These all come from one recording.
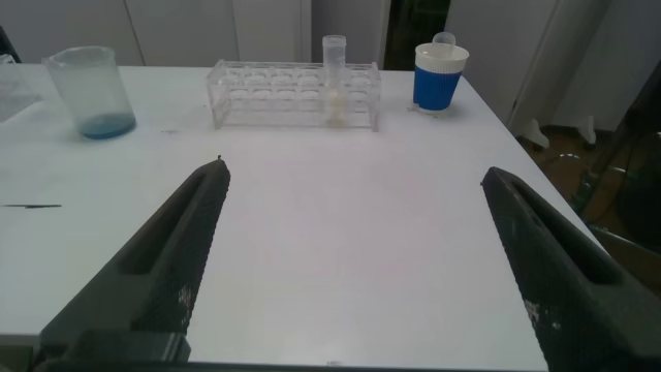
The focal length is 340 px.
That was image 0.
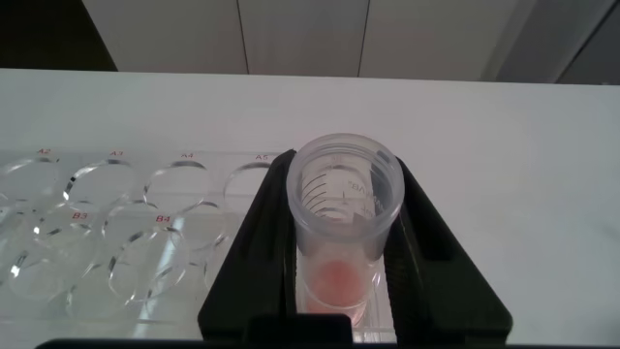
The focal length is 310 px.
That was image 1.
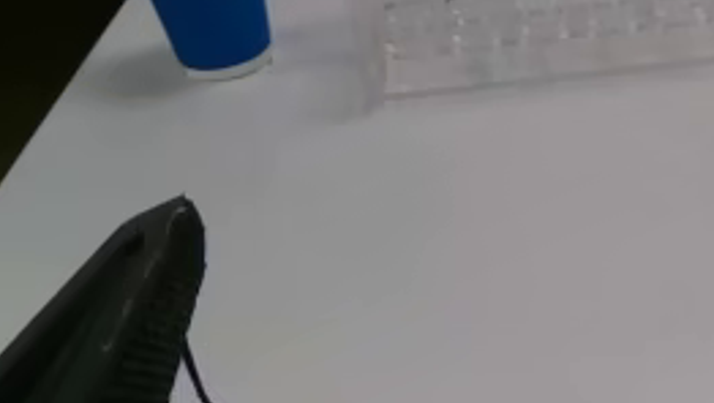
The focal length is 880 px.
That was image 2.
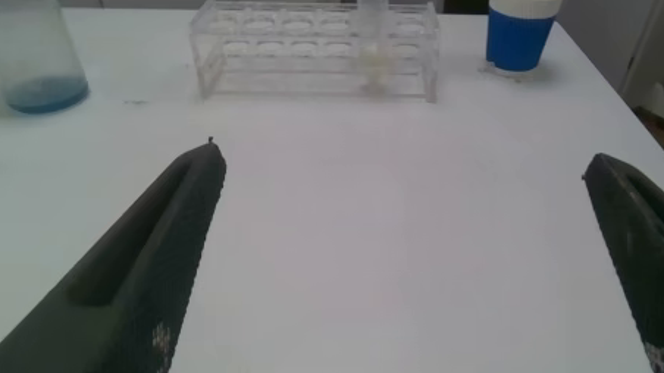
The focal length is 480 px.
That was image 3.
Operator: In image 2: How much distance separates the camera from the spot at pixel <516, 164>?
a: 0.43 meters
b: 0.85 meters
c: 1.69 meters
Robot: a
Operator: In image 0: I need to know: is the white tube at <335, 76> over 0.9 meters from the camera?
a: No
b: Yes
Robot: a
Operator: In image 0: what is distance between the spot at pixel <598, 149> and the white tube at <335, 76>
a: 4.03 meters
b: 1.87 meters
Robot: b
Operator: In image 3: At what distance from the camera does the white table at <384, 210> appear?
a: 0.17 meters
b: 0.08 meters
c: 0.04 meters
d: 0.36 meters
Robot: d
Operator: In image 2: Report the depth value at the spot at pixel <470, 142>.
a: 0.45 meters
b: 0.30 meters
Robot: a
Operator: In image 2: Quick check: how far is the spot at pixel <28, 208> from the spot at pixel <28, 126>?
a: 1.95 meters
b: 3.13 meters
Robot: a
